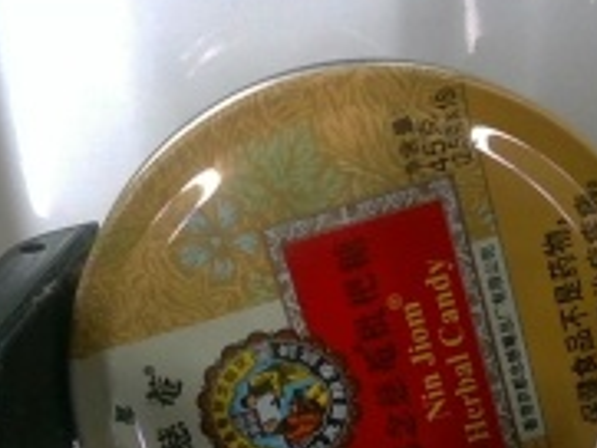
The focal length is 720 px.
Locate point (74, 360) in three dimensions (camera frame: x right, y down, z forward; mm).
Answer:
(-26, 16, 82)

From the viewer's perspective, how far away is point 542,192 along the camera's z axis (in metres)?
0.078

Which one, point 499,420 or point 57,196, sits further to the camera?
point 57,196

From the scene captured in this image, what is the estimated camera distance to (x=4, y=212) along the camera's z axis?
0.467 ft

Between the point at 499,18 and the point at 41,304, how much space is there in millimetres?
102

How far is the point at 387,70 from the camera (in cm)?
7.5

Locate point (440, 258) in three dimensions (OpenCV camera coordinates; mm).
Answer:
(15, 4, 78)

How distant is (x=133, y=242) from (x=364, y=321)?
2.7 centimetres

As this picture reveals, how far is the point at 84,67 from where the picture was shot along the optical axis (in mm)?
134

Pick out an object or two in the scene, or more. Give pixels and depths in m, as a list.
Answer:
- red label [377,370]: 0.080 m

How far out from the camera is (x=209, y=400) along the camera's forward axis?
0.265 ft

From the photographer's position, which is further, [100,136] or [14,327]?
[100,136]

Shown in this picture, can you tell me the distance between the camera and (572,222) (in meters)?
0.079

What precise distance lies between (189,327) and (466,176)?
34mm

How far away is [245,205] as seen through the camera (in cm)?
7.7

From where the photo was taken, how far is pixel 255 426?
8.1cm
